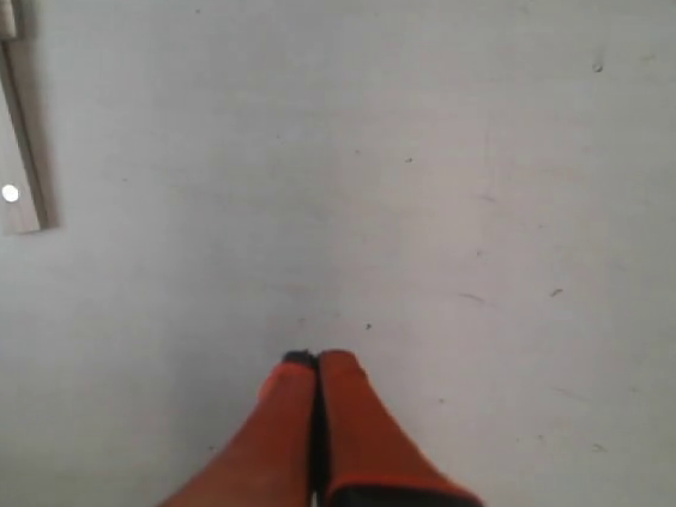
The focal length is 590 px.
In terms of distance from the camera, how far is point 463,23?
0.233 metres

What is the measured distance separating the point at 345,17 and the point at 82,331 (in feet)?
0.584

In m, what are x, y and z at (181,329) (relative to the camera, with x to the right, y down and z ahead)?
(-0.069, 0.033, 0.260)

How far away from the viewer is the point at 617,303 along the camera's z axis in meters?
0.242

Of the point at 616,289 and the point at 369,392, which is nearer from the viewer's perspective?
the point at 369,392

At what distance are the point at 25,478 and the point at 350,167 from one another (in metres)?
0.208

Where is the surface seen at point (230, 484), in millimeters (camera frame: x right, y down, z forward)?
(-13, 28, 71)

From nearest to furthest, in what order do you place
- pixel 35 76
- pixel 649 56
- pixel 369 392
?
pixel 369 392
pixel 649 56
pixel 35 76

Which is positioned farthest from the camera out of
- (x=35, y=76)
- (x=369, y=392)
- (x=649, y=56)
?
(x=35, y=76)

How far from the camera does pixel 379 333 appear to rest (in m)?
0.252

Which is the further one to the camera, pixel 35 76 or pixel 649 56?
pixel 35 76

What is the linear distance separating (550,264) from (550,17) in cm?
9.6

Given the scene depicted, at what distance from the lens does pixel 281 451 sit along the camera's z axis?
0.080 metres

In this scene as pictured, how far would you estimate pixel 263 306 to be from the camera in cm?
25.5

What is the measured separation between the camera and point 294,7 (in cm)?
23.8

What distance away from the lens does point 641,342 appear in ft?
0.796

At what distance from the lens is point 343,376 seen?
0.104 m

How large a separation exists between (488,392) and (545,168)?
0.095 m

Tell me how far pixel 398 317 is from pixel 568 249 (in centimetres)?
7.3

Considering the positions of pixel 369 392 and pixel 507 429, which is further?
pixel 507 429

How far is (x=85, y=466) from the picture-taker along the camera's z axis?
0.896 ft

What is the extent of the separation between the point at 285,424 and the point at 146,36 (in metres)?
0.209

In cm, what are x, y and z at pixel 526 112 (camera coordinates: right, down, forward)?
(7.4, -5.6, 23.5)
